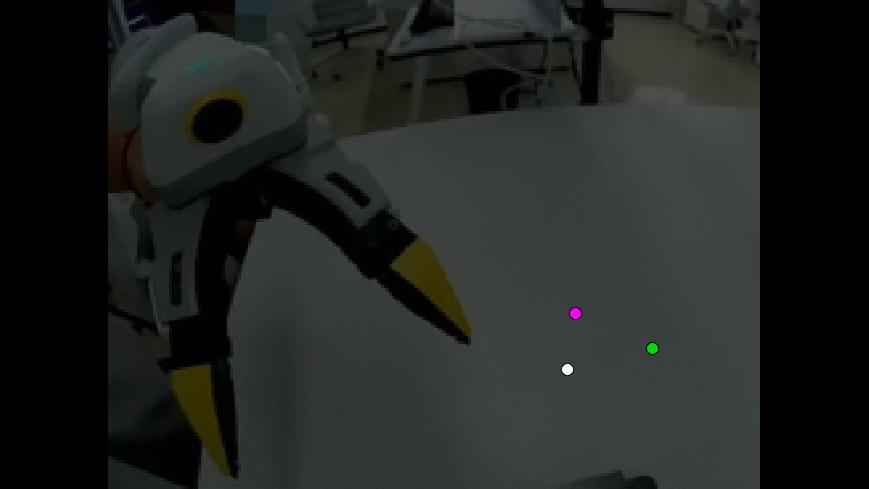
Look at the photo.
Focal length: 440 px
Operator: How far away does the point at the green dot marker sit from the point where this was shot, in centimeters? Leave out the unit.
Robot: 29.6
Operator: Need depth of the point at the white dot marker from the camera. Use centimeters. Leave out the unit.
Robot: 29.7
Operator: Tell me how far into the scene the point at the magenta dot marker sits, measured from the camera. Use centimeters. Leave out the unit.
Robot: 33.3
